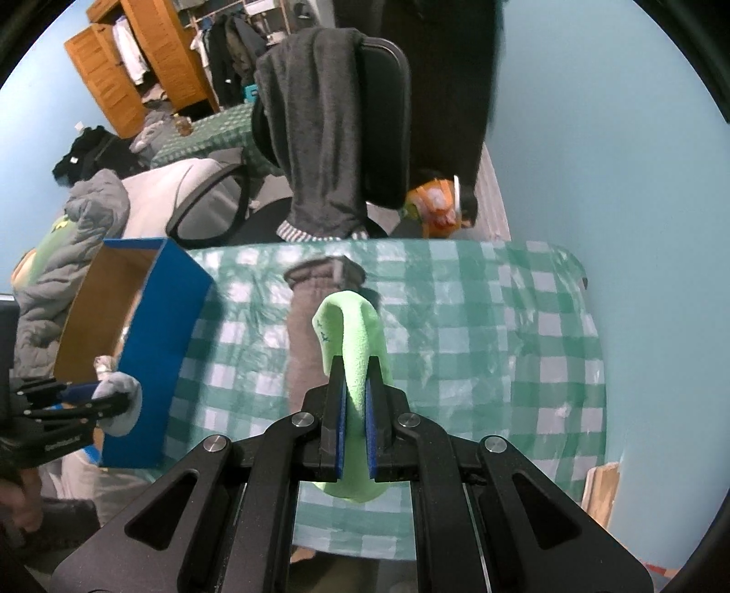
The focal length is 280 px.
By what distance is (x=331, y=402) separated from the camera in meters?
0.089

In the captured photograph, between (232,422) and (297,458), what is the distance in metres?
0.278

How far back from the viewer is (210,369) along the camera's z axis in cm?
32.5

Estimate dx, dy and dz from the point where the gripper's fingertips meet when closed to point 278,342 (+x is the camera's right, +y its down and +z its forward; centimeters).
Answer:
(-9.1, 1.9, 19.8)

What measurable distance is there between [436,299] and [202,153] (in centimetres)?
170.9

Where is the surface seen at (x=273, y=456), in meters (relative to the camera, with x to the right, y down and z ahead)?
(-0.021, 0.042, 0.063)

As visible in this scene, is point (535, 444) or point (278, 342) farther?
point (278, 342)

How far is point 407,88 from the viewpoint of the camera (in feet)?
1.176

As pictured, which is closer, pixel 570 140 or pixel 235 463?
pixel 235 463

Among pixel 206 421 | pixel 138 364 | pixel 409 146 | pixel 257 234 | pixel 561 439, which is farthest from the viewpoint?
pixel 257 234

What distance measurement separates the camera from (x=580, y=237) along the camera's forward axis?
1.067 ft

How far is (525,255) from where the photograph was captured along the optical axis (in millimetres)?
321

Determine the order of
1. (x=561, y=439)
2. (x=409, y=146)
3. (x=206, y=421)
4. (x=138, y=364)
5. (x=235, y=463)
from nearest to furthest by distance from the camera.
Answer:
(x=235, y=463) < (x=561, y=439) < (x=138, y=364) < (x=206, y=421) < (x=409, y=146)

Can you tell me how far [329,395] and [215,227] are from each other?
1.279m

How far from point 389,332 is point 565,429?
239 mm

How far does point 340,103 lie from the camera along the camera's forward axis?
0.449 metres

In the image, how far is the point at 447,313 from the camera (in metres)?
0.309

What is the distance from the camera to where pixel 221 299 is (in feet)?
1.213

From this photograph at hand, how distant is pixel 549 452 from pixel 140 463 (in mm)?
491

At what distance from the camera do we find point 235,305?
0.361 metres

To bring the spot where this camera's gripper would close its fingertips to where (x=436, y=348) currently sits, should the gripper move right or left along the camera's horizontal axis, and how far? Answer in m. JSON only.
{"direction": "right", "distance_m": 0.090}

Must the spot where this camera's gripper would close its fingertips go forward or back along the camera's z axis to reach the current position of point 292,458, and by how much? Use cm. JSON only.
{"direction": "back", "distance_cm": 6.5}

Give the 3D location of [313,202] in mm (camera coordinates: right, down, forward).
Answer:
(-97, -230, 666)

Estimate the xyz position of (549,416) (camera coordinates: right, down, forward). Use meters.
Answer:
(0.214, 0.132, 0.231)

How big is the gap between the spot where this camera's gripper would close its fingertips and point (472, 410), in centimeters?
19.4

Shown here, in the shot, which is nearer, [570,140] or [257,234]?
[570,140]

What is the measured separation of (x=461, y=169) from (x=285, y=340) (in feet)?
3.279
